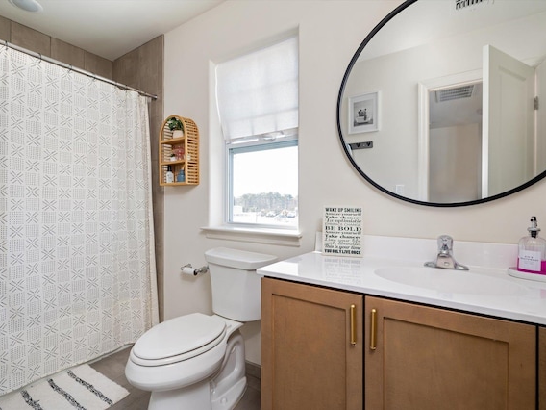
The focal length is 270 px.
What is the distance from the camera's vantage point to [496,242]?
1.08 m

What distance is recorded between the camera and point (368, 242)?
4.26 ft

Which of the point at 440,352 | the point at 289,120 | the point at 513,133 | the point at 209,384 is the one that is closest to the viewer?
the point at 440,352

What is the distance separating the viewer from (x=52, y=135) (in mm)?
1598

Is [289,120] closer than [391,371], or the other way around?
[391,371]

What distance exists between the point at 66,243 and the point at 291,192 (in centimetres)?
145

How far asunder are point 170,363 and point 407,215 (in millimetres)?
1189

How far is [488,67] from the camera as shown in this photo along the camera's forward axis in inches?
42.5

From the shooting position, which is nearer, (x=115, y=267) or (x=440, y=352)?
(x=440, y=352)

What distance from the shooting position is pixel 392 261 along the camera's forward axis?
1.19 metres

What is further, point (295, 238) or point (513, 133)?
point (295, 238)

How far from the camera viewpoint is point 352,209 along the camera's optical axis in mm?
1330

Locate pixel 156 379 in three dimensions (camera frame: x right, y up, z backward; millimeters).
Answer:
(-462, -688, -1049)

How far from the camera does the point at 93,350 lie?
1.77 meters

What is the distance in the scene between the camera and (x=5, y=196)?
1.41 meters

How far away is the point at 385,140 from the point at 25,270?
6.74 ft

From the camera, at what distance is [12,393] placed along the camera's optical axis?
146 cm

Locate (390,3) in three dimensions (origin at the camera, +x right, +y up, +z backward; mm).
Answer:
(537, 922, -1253)

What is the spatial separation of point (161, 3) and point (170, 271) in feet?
6.27

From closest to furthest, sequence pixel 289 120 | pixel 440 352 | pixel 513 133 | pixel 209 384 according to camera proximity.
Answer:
1. pixel 440 352
2. pixel 513 133
3. pixel 209 384
4. pixel 289 120

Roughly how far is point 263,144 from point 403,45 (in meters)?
0.93

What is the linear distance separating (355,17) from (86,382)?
250cm

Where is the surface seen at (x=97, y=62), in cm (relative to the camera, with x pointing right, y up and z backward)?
(-164, 133, -246)
